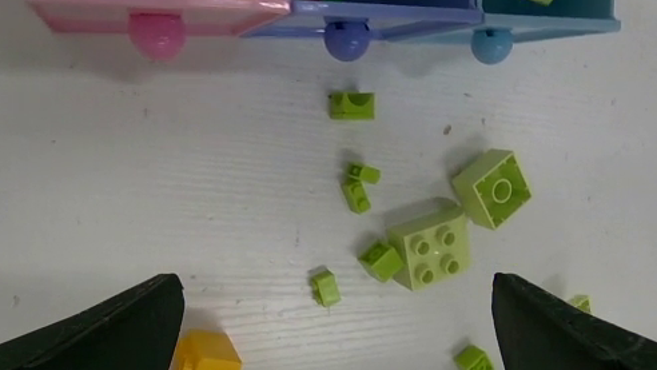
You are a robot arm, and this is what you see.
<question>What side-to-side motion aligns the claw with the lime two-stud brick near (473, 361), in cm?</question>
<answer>right 7.8 cm</answer>
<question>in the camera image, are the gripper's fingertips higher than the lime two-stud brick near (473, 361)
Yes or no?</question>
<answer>yes</answer>
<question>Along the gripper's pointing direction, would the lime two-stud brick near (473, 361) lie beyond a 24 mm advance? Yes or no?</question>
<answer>yes</answer>
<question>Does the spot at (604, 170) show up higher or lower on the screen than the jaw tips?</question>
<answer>higher</answer>
